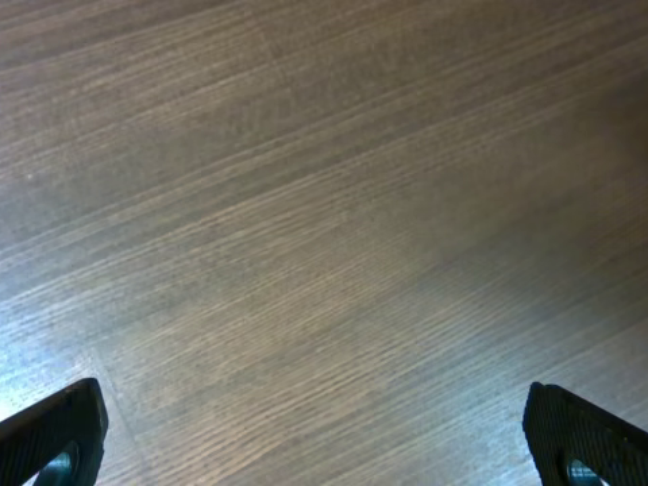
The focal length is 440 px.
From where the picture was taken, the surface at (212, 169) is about 26.4 cm away.
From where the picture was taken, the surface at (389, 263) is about 27.3 cm away.
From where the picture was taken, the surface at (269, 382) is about 25.8 cm away.
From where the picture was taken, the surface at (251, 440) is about 25.5 cm away.
